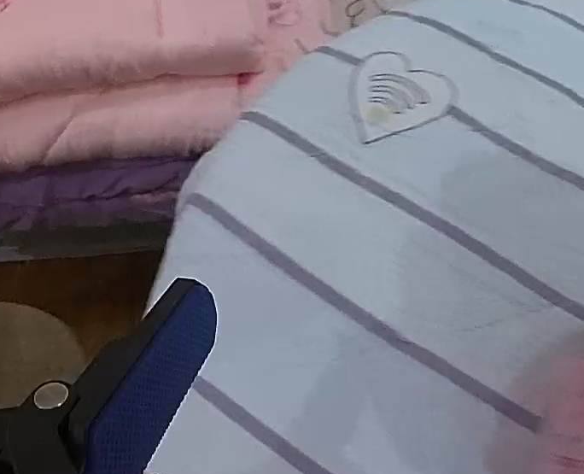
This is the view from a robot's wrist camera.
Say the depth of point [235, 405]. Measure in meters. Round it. 0.22 m
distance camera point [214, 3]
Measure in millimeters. 645 mm
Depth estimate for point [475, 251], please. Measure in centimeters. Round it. 24 cm
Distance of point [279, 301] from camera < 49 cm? yes
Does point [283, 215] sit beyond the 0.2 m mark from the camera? yes
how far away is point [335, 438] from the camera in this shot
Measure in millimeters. 205 mm
